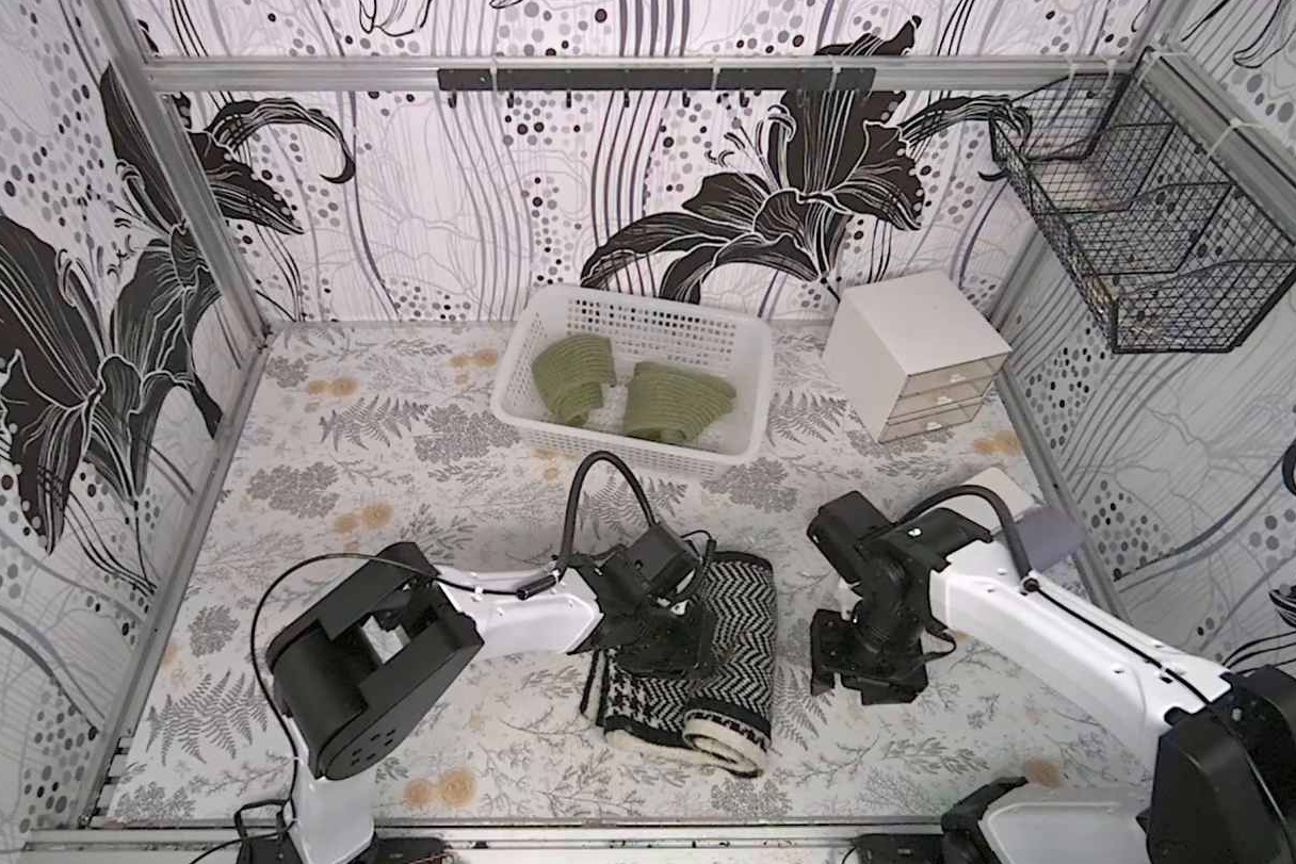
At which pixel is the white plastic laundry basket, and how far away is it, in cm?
(693, 380), 105.3 cm
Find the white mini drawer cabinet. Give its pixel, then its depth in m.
(912, 355), 0.999 m
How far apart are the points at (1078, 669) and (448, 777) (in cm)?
60.5
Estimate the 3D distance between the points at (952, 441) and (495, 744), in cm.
72.9
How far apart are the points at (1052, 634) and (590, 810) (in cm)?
49.4
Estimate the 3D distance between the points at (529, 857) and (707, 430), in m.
0.558
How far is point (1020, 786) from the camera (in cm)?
65.7
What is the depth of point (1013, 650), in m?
0.536
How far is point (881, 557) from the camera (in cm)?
62.2
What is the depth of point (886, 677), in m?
0.724
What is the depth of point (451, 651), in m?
0.479
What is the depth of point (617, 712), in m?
0.804
